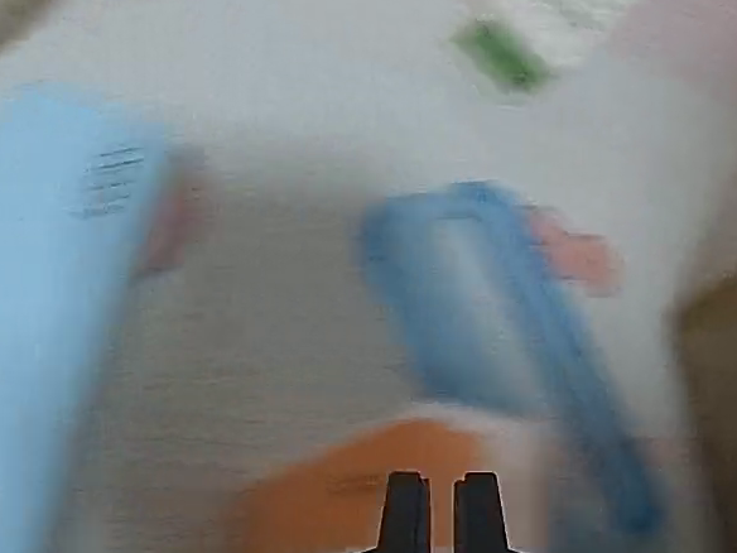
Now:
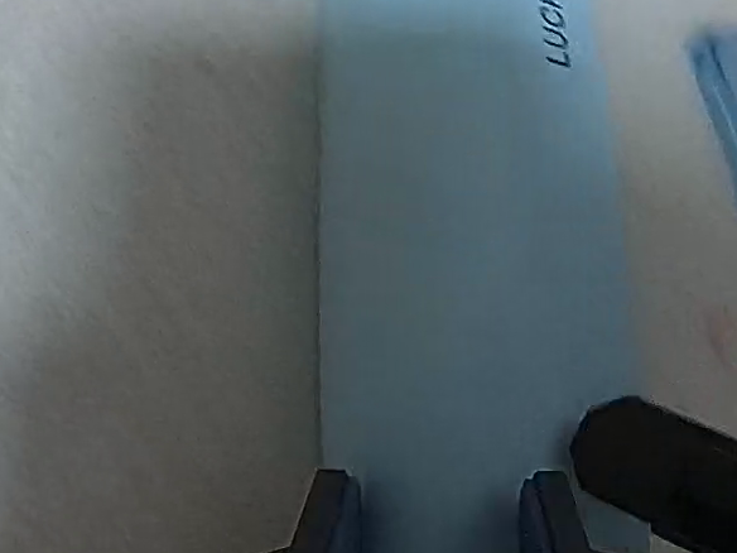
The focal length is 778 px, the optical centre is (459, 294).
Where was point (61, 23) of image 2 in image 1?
out of view
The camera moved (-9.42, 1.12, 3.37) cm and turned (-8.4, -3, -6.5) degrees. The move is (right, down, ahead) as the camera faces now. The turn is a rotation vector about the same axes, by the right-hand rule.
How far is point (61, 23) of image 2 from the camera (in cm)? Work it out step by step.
Same point in image 1: out of view, so can't triangulate
Estimated depth ≈ 12.8 cm
